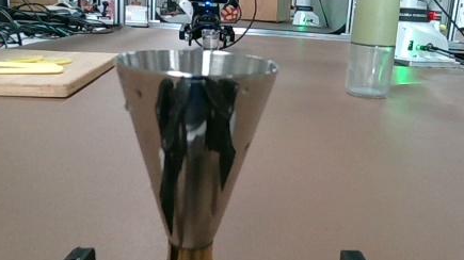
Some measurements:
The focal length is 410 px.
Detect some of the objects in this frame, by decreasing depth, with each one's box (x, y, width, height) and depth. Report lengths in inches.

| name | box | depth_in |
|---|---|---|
| clear glass | [202, 29, 18, 21] | 44.7 |
| clear glass | [346, 43, 49, 55] | 25.7 |

